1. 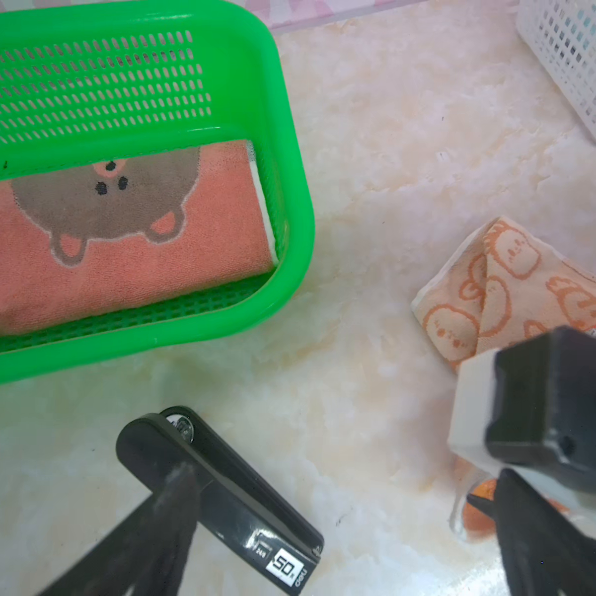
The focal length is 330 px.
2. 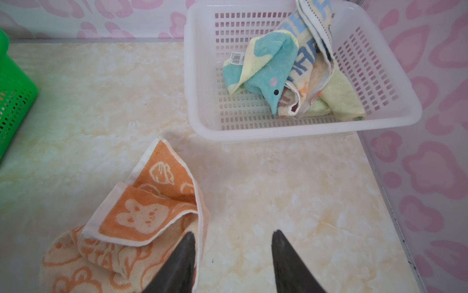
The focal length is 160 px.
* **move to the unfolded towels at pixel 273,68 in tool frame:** Right: 0.077m, up: 0.073m, forward: 0.257m
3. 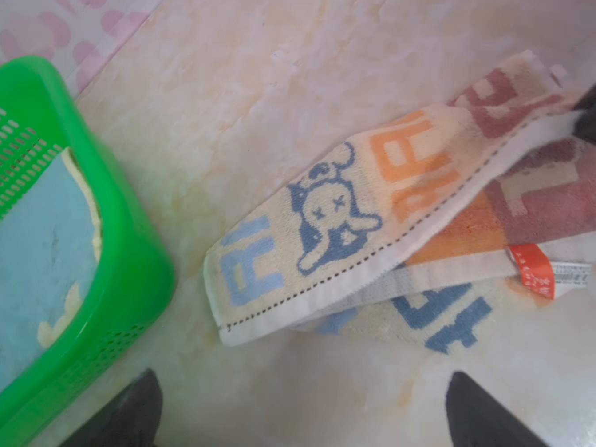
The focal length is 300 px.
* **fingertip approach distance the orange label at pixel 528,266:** 0.074m
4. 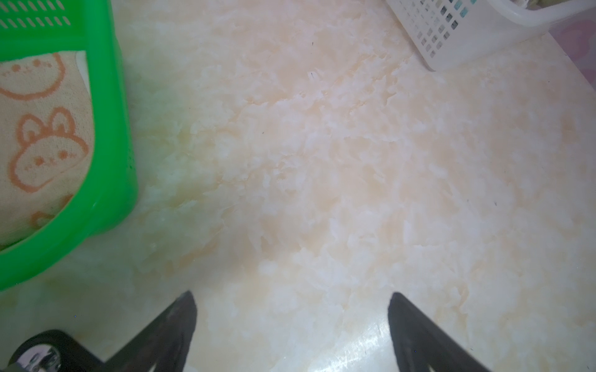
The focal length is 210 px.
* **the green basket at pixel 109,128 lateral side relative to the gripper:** Left
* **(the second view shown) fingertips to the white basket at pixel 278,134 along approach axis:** 0.136m
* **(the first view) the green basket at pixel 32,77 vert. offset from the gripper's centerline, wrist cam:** Up: 0.117m
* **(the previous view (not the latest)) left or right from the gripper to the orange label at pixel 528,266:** Right
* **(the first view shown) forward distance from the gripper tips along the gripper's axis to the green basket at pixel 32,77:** 0.265m
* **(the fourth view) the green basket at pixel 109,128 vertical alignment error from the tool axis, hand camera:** Up: 0.063m
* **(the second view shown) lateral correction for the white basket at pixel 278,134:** Right
